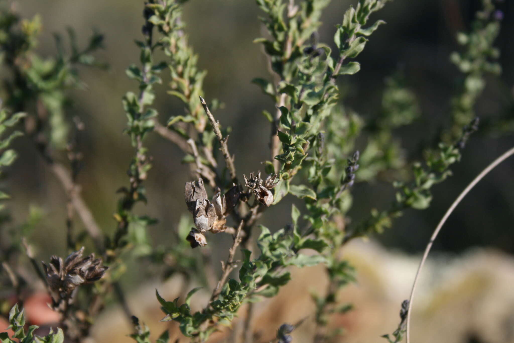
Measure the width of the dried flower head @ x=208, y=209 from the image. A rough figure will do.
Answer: 13 mm
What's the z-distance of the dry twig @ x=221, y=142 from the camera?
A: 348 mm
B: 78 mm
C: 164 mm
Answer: C: 164 mm
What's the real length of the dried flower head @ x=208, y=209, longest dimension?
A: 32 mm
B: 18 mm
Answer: B: 18 mm
